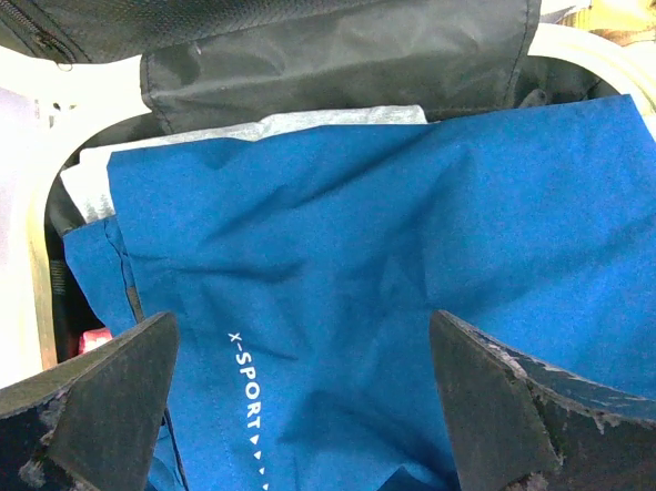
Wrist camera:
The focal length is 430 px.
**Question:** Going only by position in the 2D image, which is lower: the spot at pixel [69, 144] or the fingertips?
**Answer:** the fingertips

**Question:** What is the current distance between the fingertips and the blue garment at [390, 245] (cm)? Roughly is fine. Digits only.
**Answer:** 11

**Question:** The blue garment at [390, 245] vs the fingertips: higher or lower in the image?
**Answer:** higher

